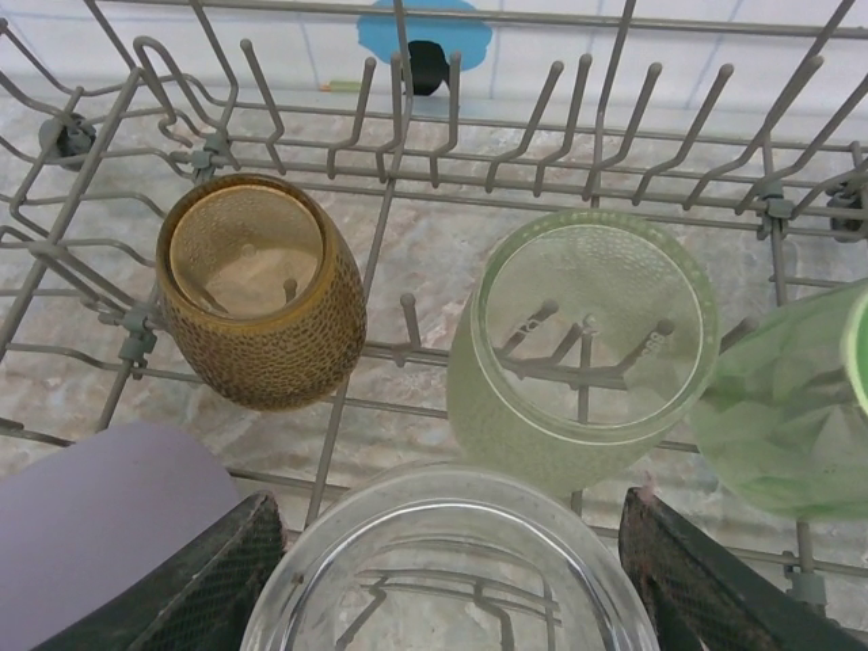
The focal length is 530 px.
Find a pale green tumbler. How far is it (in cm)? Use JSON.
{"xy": [779, 421], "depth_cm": 16.6}
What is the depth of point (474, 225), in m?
0.320
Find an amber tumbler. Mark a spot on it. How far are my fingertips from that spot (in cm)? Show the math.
Where the fingertips would meet: at (450, 520), depth ≈ 9.5 cm
Amber tumbler: at (258, 271), depth ≈ 15.1 cm
Forward = object depth - fingertip depth = 15.1 - 9.5 = 5.6 cm
Right of the fingertips ≈ -5.3 cm
Down from the fingertips ≈ -5.0 cm
Total distance = √(forward² + right² + down²) = √(5.6² + (-5.3)² + (-5.0)²) = 9.2 cm
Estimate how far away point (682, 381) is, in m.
0.118
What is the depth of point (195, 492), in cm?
19.6
